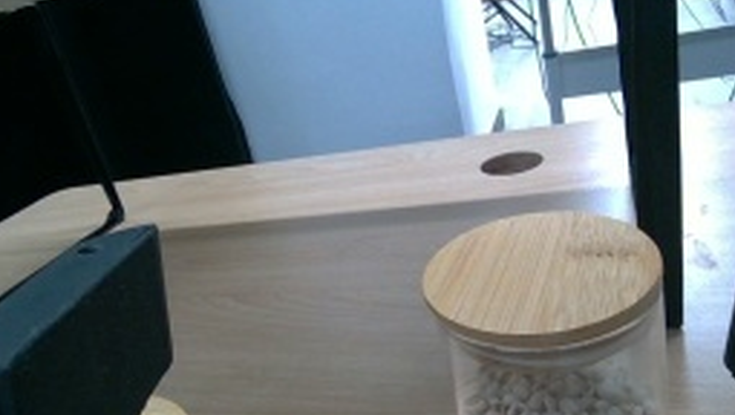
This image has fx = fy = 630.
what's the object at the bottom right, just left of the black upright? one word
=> Jar
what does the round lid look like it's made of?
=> Wood, probably bamboo
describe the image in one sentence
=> A clear container with a round lid, holding small pale pieces, sits on a light wood-look surface with black uprights and a dark block-like part at the lower left.
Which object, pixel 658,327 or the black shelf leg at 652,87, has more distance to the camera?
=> The black shelf leg at 652,87, it's more distant.
